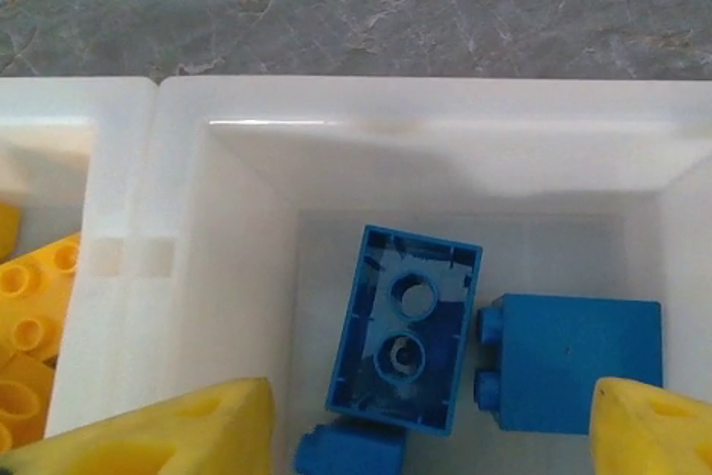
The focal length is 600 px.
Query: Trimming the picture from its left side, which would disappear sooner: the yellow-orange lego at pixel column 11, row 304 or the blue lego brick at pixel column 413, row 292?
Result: the yellow-orange lego
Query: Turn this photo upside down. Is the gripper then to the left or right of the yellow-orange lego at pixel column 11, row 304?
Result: left
